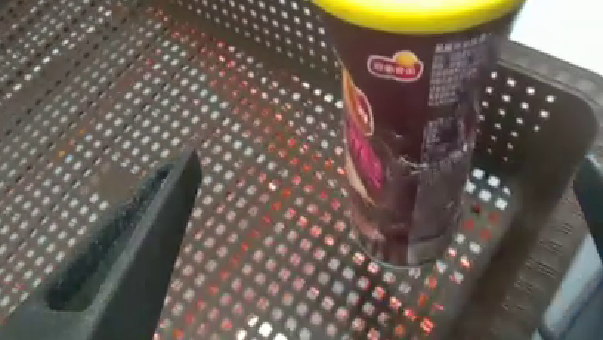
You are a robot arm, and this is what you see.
| estimated depth of the spot at pixel (516, 201) (cm) | 29.8 |
| the spot at pixel (16, 250) depth from viewpoint (cm) | 36.1 |
| line length the spot at pixel (200, 30) to the spot at pixel (16, 250) (cm) | 22.1 |
